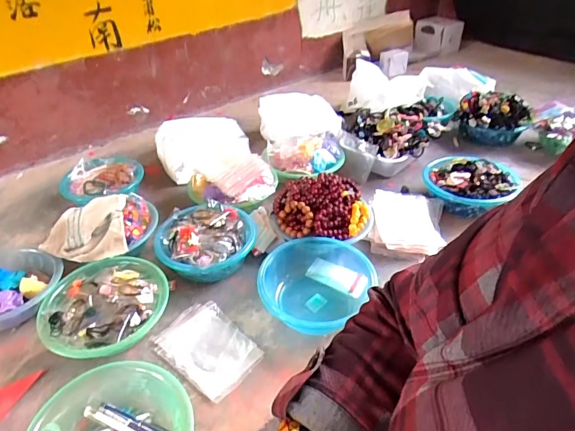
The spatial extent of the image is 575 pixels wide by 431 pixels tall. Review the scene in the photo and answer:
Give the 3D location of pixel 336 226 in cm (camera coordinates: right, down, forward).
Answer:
(10.6, 2.4, 91.3)

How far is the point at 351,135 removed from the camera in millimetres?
1263

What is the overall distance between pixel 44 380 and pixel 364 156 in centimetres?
94.7

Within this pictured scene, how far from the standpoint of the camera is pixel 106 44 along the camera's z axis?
4.714 ft

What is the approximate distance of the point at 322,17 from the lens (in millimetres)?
1849

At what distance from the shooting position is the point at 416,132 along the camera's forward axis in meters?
1.244

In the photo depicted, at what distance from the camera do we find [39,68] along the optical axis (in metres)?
1.306

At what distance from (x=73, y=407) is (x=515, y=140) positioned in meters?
1.422

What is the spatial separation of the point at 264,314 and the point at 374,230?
1.134 feet

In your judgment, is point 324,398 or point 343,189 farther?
point 343,189

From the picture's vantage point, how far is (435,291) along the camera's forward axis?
0.317 m

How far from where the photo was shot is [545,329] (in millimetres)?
202

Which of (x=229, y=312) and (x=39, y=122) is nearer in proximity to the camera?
(x=229, y=312)

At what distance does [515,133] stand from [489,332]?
1.333 meters

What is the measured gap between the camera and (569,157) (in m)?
0.229

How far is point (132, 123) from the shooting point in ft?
5.228

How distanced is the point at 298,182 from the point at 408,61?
4.247ft

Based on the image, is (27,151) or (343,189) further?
(27,151)

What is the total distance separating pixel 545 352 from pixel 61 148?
1.582 metres

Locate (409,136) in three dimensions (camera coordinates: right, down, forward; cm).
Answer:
(34.6, -22.7, 120.7)

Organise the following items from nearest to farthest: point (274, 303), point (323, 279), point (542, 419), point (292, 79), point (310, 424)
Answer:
point (542, 419) → point (310, 424) → point (274, 303) → point (323, 279) → point (292, 79)

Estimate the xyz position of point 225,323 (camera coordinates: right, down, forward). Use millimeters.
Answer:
(-124, 215, 814)

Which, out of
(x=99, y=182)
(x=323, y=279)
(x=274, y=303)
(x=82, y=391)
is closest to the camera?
(x=82, y=391)
